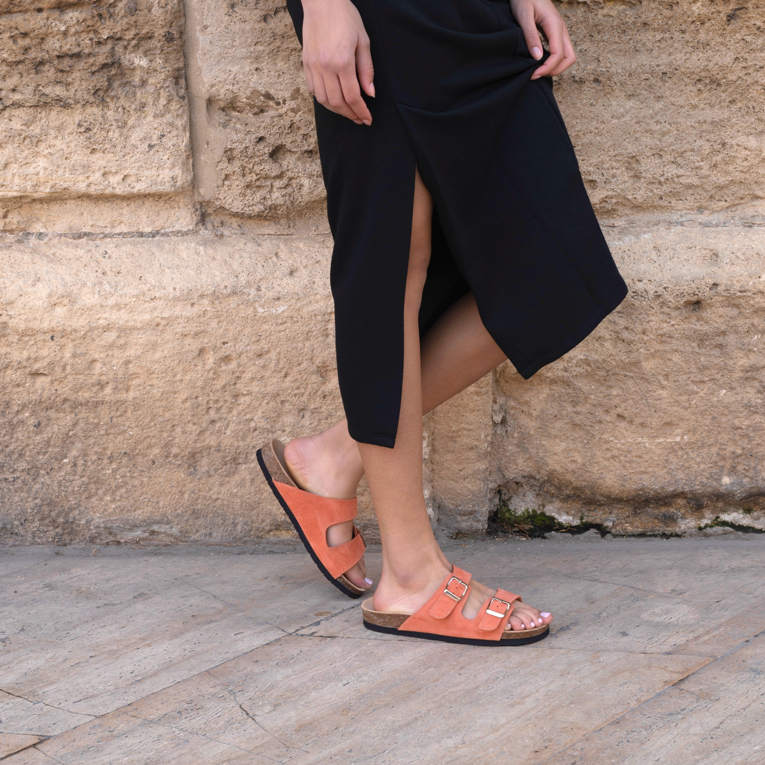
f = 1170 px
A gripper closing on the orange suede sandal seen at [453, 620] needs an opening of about 0.1 m.
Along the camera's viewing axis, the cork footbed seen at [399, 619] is 1.5 m out.
